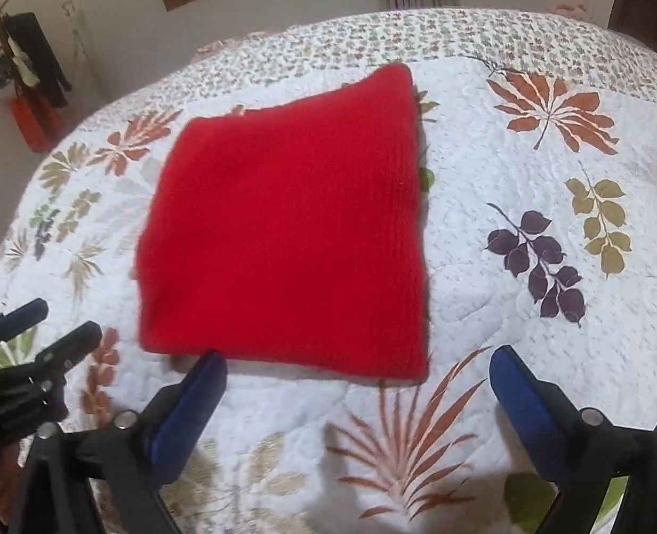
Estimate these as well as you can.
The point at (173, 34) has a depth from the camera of 169.1 centimetres.
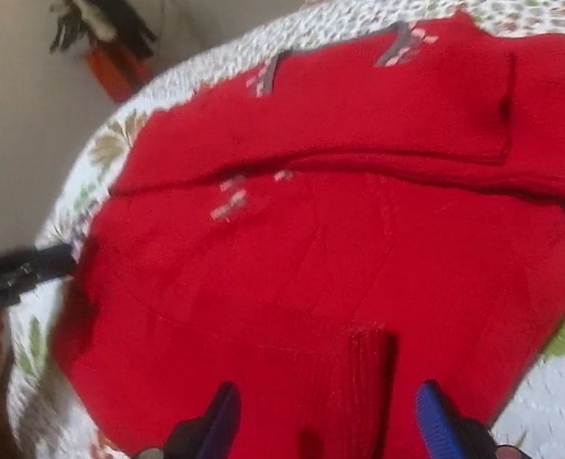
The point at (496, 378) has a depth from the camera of 10.5 centimetres.
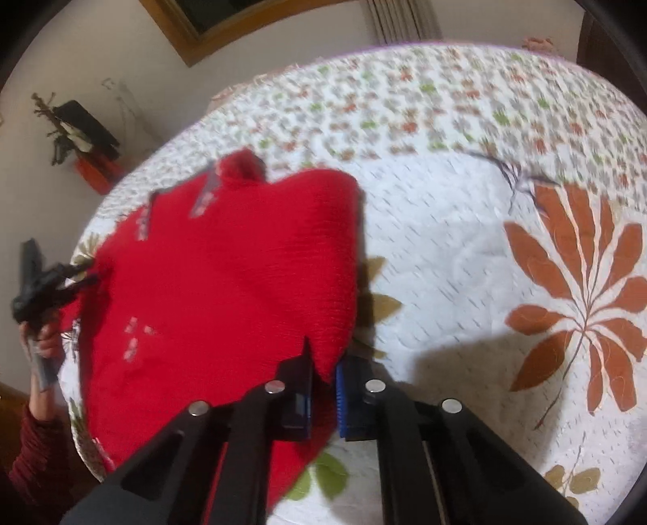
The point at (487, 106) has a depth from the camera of 11.5 centimetres.
